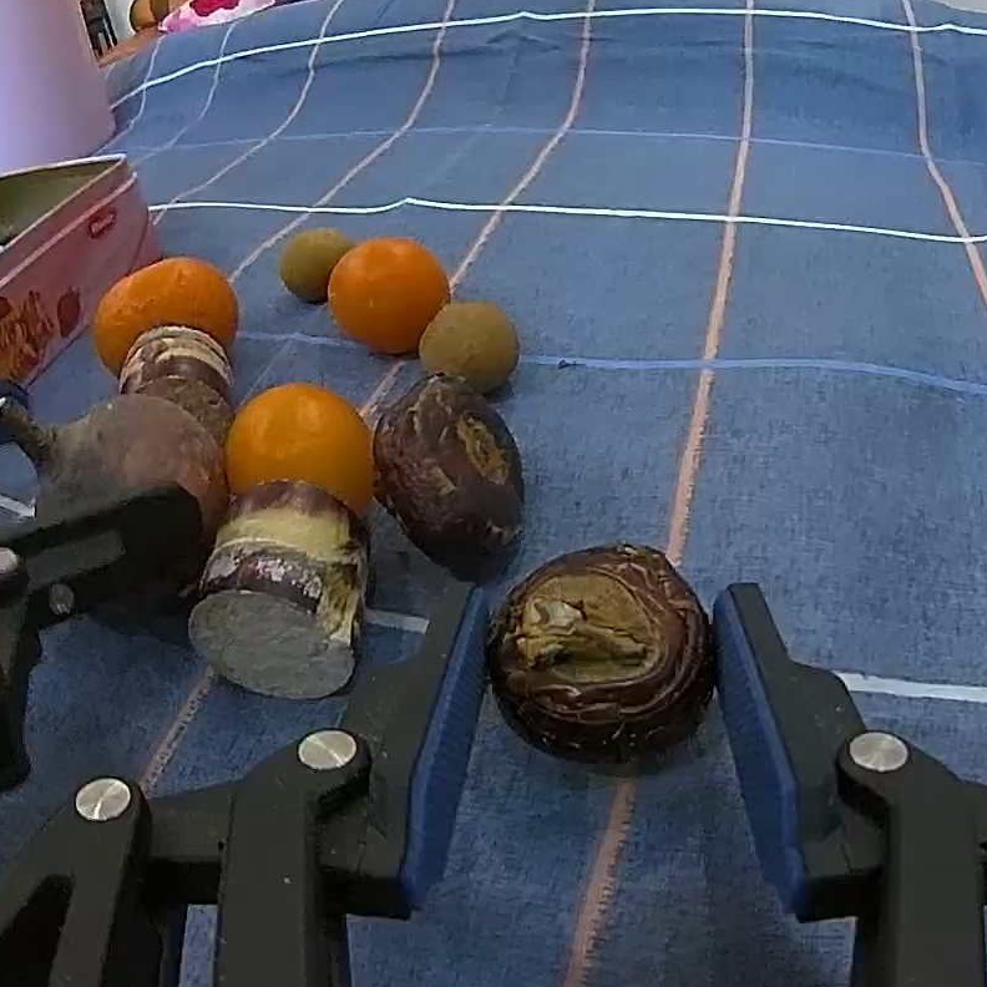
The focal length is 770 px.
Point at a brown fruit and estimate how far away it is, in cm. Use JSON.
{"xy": [602, 652], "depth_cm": 10.7}
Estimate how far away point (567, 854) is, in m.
0.109
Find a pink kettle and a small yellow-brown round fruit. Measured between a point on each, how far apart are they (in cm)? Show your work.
Pink kettle: at (14, 74), depth ≈ 37.0 cm
Small yellow-brown round fruit: at (471, 338), depth ≈ 19.3 cm
Offset in the image plane ≈ 41.6 cm
Depth offset = 37.0 − 19.3 = 17.7 cm
Straight-line distance = √(offset in the image plane² + depth offset²) = √(41.6² + 17.7²) = 45.2 cm
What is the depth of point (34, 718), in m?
0.124
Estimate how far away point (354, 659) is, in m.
0.131
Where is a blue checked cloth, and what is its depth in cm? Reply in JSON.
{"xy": [831, 276], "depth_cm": 24.0}
